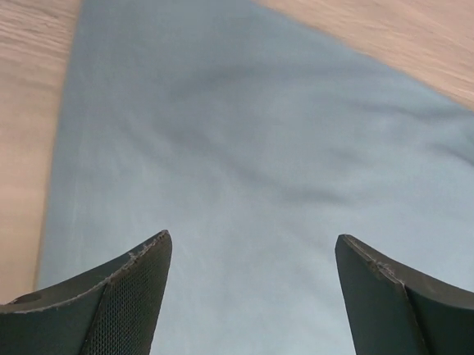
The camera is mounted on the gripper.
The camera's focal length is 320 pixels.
Point to the cloth.
(271, 147)
